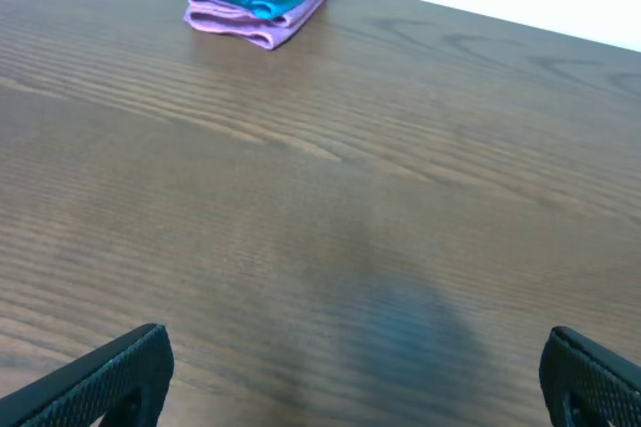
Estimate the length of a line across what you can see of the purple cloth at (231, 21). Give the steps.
True size ≈ 12.3 cm
Edge pixels: (190, 23), (307, 19)
Apparent size = √((307 − 190)² + (23 − 19)²) = 117 px
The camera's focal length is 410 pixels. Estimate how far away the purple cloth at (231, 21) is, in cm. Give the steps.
Distance = focal length × true size ÷ apparent size = 410 × 12.3 ÷ 117 = 43.1 cm
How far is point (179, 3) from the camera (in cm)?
44.8
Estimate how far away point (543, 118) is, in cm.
40.7
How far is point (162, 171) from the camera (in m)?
0.285
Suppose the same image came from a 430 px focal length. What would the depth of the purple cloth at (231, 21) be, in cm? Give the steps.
Distance = focal length × true size ÷ apparent size = 430 × 12.3 ÷ 117 = 45.2 cm
